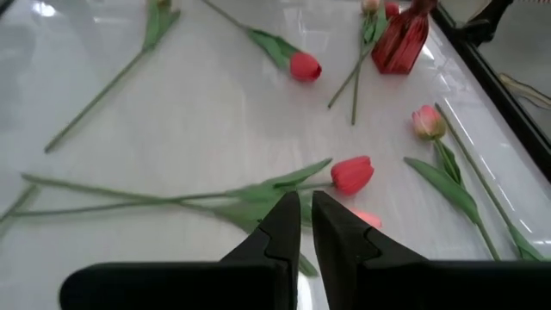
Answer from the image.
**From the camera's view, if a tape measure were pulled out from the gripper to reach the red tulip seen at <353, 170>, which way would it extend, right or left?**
Right

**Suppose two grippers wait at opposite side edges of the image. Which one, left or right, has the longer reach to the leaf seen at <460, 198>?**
Left

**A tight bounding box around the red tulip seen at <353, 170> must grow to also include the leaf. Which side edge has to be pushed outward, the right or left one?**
Right

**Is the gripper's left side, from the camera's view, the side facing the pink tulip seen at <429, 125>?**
No

